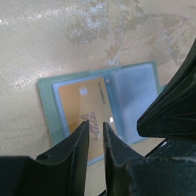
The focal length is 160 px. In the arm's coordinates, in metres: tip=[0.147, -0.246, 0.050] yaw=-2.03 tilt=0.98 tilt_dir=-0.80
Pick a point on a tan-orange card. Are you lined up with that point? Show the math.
Tan-orange card: at (79, 102)
Going straight down, the gripper lands at: (81, 122)
Offset right in the picture ≈ -0.008 m
Offset up in the picture ≈ 0.022 m
Picture right, in the arm's axes = (cos(yaw), sin(yaw)) = (cos(-2.03), sin(-2.03)) = (-0.443, -0.896)
Picture up, in the arm's axes = (-sin(yaw), cos(yaw)) = (0.896, -0.443)
Move = offset right · picture right + offset up · picture up = -0.008 · (-0.443, -0.896) + 0.022 · (0.896, -0.443) = (0.023, -0.003) m
Target = tip + move = (0.147, -0.246) + (0.023, -0.003) = (0.170, -0.249) m
Length of the move = √(0.023² + (-0.003)²) = 0.023 m
Lined up (within 0.02 m)? 0.023 ≥ 0.02, so no
